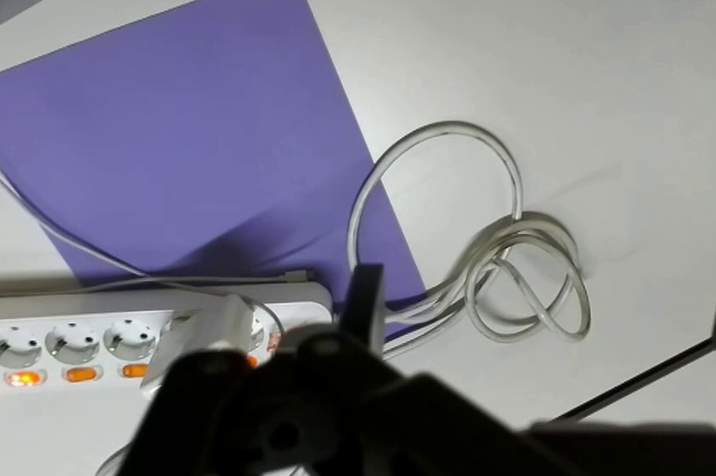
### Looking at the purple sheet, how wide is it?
Around 247 mm

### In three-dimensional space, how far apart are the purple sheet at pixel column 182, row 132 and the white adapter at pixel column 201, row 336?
Around 156 mm

